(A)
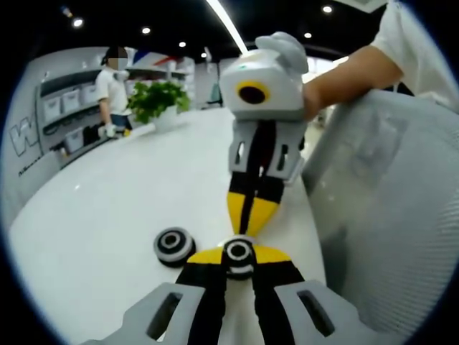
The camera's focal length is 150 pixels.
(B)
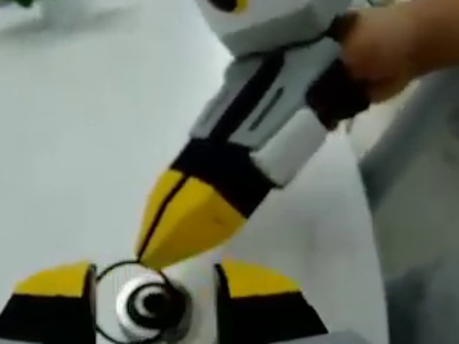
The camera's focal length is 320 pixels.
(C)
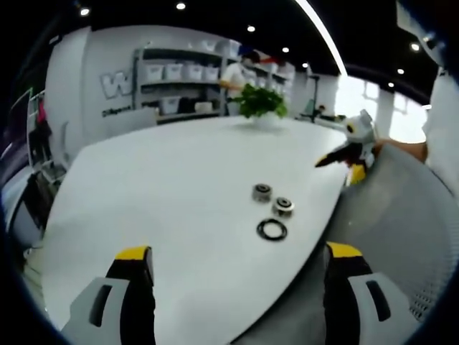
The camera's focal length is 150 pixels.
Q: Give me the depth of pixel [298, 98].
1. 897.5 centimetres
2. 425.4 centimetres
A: 2. 425.4 centimetres
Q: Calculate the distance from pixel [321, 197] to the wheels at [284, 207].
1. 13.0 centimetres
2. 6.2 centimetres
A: 1. 13.0 centimetres
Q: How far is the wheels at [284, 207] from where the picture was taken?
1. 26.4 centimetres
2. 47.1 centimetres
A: 1. 26.4 centimetres
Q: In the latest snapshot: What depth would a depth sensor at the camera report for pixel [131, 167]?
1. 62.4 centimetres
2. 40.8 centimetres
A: 2. 40.8 centimetres
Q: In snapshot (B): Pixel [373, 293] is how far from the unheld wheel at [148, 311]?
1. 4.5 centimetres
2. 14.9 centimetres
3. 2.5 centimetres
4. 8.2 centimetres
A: 2. 14.9 centimetres
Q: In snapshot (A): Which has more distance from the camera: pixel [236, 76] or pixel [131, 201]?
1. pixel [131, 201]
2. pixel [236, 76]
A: 1. pixel [131, 201]
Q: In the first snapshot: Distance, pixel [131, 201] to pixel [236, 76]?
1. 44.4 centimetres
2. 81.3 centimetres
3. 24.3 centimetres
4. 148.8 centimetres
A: 3. 24.3 centimetres
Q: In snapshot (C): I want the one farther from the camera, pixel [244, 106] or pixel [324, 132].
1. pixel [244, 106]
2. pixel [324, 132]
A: 2. pixel [324, 132]
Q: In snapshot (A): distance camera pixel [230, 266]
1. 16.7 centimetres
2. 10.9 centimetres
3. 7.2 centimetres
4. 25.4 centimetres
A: 2. 10.9 centimetres
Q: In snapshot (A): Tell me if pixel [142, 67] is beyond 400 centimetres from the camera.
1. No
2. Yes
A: 1. No
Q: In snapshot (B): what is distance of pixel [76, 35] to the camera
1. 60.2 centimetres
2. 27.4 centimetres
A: 1. 60.2 centimetres
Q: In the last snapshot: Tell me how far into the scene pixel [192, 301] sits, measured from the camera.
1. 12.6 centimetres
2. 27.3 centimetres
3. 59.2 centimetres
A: 1. 12.6 centimetres
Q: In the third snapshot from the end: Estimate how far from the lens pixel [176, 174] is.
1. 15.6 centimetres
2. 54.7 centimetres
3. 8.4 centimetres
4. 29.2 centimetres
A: 4. 29.2 centimetres
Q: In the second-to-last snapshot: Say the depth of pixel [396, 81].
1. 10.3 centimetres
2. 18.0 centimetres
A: 2. 18.0 centimetres
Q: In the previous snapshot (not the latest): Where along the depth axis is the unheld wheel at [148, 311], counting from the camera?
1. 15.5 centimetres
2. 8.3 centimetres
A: 1. 15.5 centimetres
